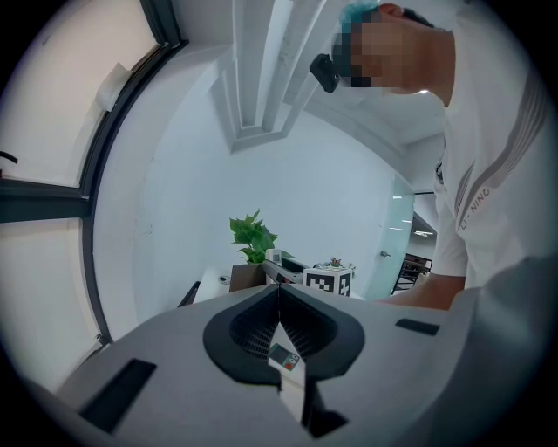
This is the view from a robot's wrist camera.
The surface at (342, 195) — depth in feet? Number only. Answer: 5.2
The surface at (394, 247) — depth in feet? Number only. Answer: 6.2
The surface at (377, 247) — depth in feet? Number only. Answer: 5.8
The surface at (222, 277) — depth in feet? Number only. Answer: 1.6
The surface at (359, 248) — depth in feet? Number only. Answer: 5.5
